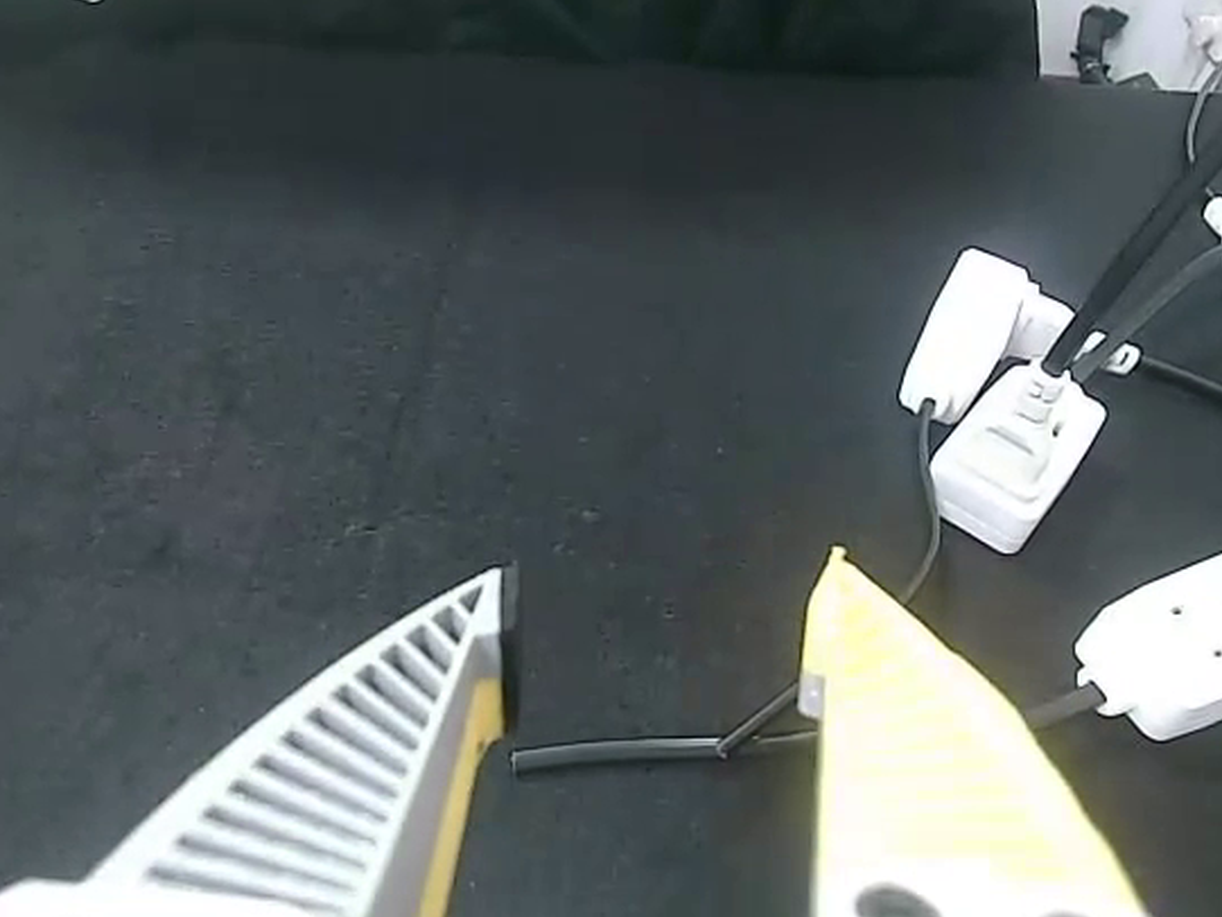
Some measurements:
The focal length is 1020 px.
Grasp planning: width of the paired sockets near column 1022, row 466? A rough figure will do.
~3 centimetres.
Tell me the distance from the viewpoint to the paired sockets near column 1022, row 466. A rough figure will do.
~25 centimetres.
